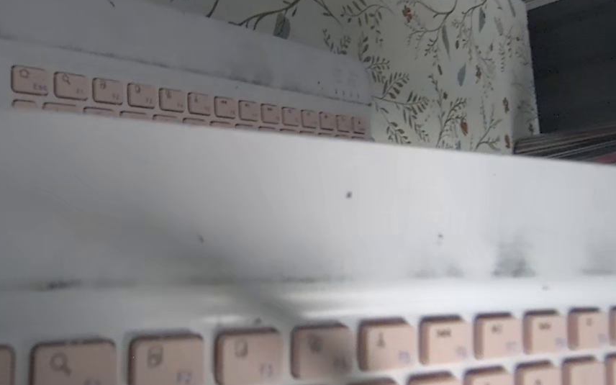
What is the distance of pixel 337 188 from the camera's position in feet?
0.34

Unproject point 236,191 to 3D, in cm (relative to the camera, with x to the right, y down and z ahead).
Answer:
(-1.4, 0.0, 9.0)

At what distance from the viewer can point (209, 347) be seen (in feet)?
0.28

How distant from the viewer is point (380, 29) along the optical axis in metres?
0.43

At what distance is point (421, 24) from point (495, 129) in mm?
165

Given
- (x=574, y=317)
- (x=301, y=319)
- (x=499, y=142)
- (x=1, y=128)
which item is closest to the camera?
(x=1, y=128)

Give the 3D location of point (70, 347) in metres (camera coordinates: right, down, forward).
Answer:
(-0.038, 0.024, 0.072)

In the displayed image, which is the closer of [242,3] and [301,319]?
[301,319]

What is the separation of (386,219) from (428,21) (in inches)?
16.72

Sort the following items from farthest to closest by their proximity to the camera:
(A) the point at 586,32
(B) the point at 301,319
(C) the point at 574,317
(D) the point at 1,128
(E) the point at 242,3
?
(A) the point at 586,32 > (E) the point at 242,3 > (C) the point at 574,317 > (B) the point at 301,319 > (D) the point at 1,128

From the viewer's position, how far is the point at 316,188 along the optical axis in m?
0.10

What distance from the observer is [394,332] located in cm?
11.0

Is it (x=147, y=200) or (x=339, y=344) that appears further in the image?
(x=339, y=344)

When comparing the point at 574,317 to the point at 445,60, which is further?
the point at 445,60

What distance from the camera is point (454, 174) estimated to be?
0.401 ft

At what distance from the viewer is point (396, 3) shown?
0.45 m

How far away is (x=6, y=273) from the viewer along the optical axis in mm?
67

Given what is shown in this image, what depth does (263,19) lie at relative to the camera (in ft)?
1.02

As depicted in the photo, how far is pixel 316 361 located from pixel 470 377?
0.04m

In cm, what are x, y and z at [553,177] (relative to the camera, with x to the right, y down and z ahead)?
(5.6, -0.4, 14.1)

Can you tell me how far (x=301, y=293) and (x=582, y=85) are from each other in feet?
2.32

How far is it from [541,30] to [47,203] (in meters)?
0.77

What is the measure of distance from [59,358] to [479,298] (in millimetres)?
92
